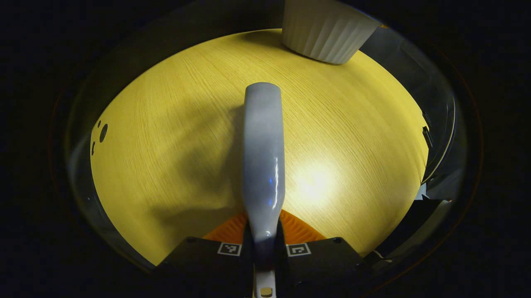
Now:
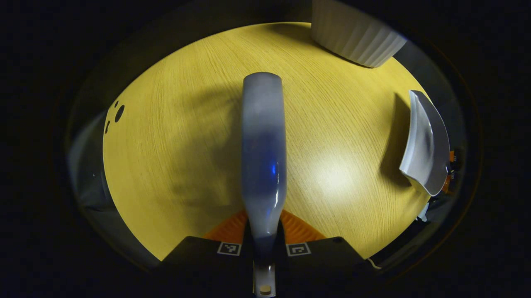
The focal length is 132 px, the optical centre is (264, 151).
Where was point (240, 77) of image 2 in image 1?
[221, 86]
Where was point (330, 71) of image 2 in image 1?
[302, 73]
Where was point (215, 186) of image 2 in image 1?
[213, 193]
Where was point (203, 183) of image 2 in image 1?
[200, 191]
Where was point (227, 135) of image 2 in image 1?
[217, 142]
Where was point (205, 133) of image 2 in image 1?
[194, 142]
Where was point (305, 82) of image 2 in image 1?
[281, 85]
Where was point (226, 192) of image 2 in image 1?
[225, 197]
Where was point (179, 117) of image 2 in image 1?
[165, 130]
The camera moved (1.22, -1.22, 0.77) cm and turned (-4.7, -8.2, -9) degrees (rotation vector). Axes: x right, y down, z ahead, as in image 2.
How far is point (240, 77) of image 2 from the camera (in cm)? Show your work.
Match in image 1: (221, 86)
Lens distortion: too large to triangulate
Estimated depth ~ 16.1 cm
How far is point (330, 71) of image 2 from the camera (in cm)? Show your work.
Match in image 1: (302, 73)
Lens distortion: too large to triangulate
Estimated depth ~ 15.4 cm
